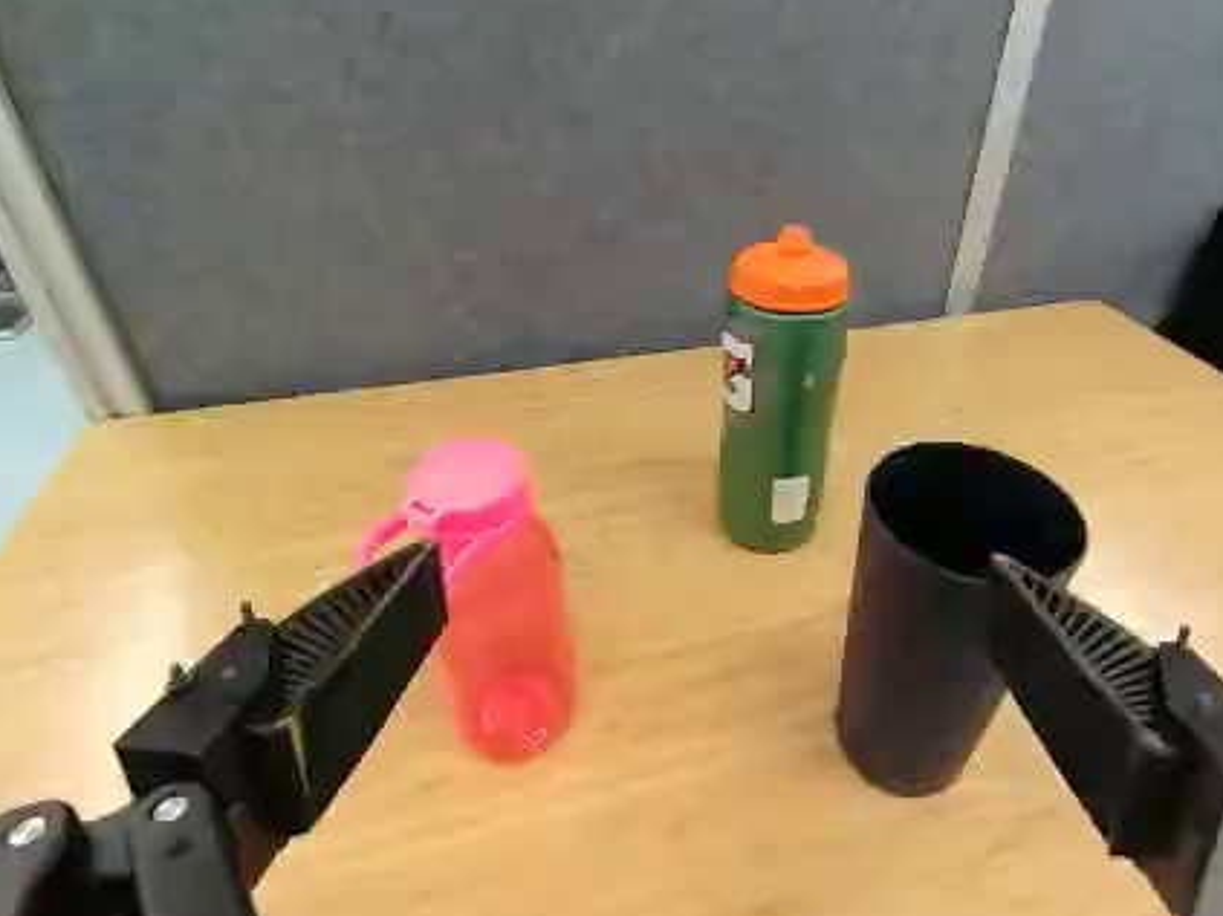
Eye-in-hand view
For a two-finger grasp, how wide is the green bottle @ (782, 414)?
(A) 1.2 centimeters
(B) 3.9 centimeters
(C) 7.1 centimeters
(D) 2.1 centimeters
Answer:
(C) 7.1 centimeters
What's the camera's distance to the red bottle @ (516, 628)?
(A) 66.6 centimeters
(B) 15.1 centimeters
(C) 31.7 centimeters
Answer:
(C) 31.7 centimeters
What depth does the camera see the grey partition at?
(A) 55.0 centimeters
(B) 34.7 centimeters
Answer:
(A) 55.0 centimeters
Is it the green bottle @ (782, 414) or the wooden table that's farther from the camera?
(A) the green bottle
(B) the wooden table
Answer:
(A) the green bottle
